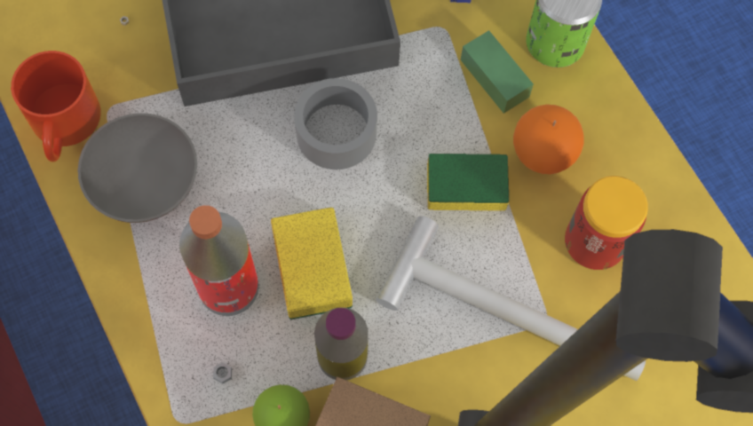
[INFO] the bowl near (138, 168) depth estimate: 1.34 metres
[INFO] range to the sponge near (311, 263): 1.26 metres
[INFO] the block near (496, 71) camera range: 1.36 metres
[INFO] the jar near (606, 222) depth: 1.20 metres
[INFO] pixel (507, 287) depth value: 1.29 metres
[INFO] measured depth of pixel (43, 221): 2.15 metres
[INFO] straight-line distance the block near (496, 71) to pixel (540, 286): 0.26 metres
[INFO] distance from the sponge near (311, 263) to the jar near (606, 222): 0.32 metres
